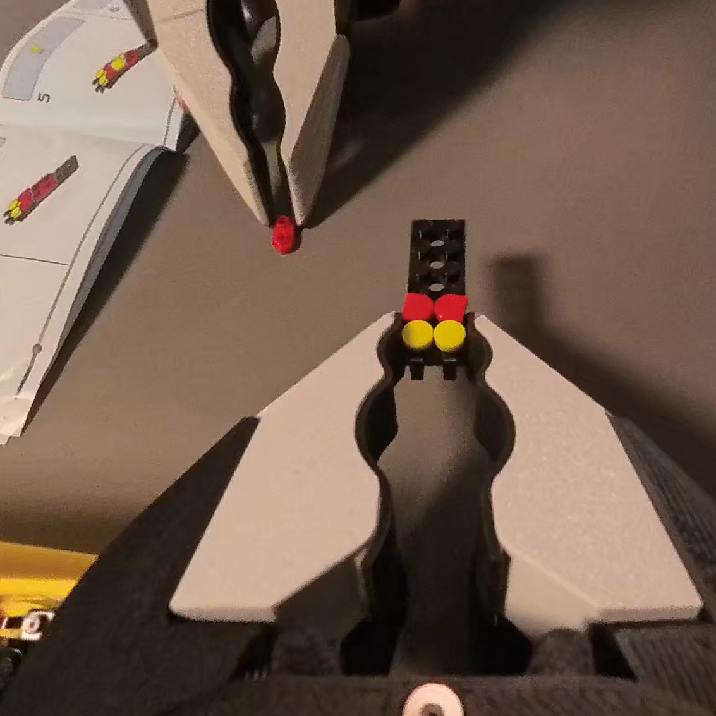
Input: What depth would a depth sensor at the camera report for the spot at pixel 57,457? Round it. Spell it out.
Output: Nineteen centimetres.
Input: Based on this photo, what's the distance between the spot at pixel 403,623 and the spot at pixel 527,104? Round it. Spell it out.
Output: Twenty centimetres.
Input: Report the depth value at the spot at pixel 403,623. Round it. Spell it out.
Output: Fourteen centimetres.
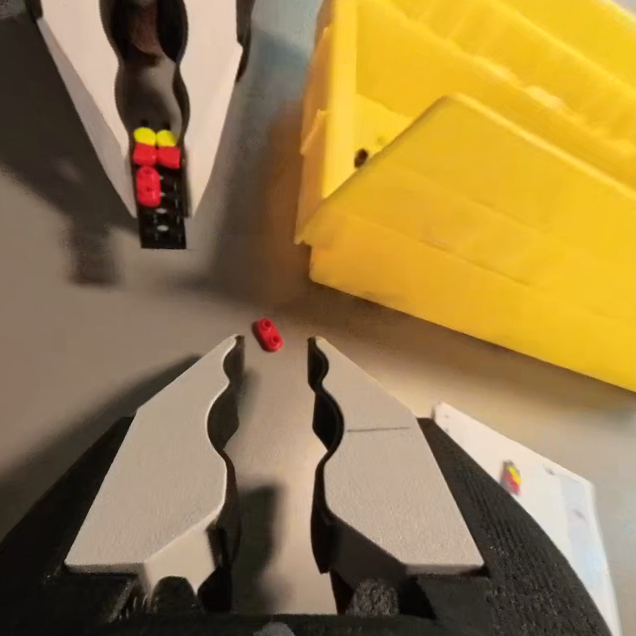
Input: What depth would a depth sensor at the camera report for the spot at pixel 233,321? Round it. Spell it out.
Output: Seventeen centimetres.
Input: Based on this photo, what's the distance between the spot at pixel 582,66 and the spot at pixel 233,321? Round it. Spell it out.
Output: Thirty centimetres.
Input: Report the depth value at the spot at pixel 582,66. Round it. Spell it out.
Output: Thirty-one centimetres.
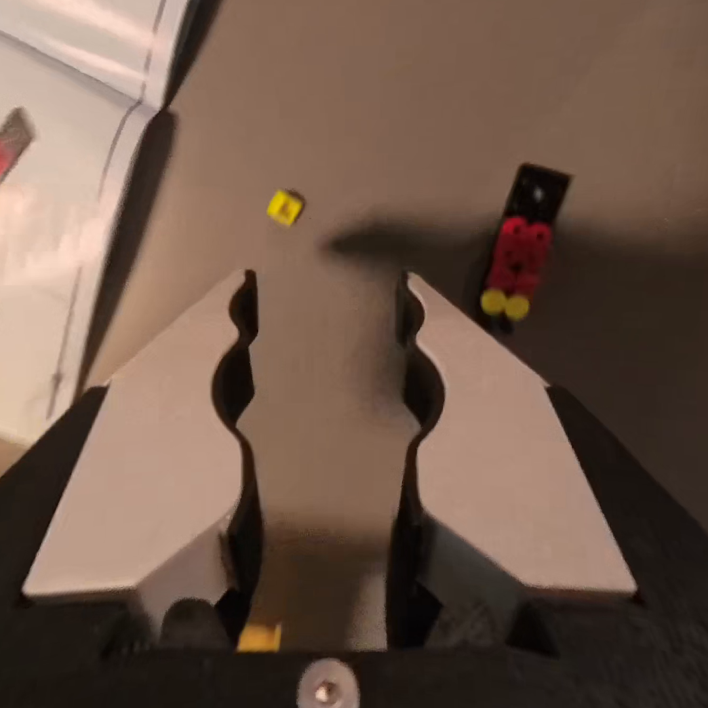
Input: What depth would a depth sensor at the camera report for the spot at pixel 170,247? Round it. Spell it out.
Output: Eighteen centimetres.
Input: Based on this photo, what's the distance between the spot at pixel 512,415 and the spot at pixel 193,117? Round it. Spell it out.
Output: Fourteen centimetres.
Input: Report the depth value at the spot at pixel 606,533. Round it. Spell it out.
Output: Seven centimetres.
